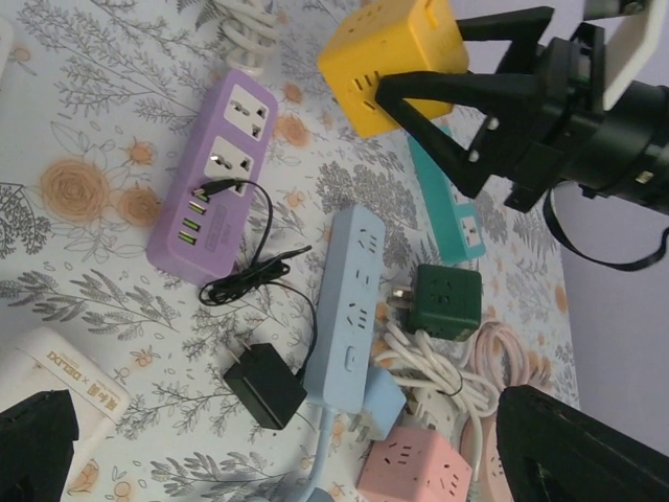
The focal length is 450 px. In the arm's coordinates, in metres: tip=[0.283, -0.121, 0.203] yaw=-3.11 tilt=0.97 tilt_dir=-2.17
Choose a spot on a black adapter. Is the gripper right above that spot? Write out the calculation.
Black adapter: pixel (261, 381)
Going straight down, the gripper lands at: (79, 399)
Gap right in the picture: about 0.125 m
Gap up in the picture: about 0.008 m
Picture right, in the arm's axes = (cos(yaw), sin(yaw)) = (cos(-3.11), sin(-3.11)) = (-1.000, -0.032)
Picture up, in the arm's axes = (-sin(yaw), cos(yaw)) = (0.032, -1.000)
Move = gap right * picture right + gap up * picture up = 0.125 * (-1.000, -0.032) + 0.008 * (0.032, -1.000) = (-0.125, -0.012) m
New position = tip + move = (0.283, -0.121) + (-0.125, -0.012) = (0.158, -0.133) m
Distance to move = sqrt((-0.125)^2 + (-0.012)^2) = 0.126 m
Lined up (within 0.02 m)? 0.126 >= 0.02, so no
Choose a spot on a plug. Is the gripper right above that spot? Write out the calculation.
Plug: pixel (443, 298)
Going straight down, the gripper lands at: (79, 399)
Gap right in the picture: about 0.305 m
Gap up in the picture: about 0.077 m
Picture right, in the arm's axes = (cos(yaw), sin(yaw)) = (cos(-3.11), sin(-3.11)) = (-1.000, -0.032)
Picture up, in the arm's axes = (-sin(yaw), cos(yaw)) = (0.032, -1.000)
Move = gap right * picture right + gap up * picture up = 0.305 * (-1.000, -0.032) + 0.077 * (0.032, -1.000) = (-0.303, -0.087) m
New position = tip + move = (0.283, -0.121) + (-0.303, -0.087) = (-0.020, -0.208) m
Distance to move = sqrt((-0.303)^2 + (-0.087)^2) = 0.315 m
Lined up (within 0.02 m)? 0.315 >= 0.02, so no
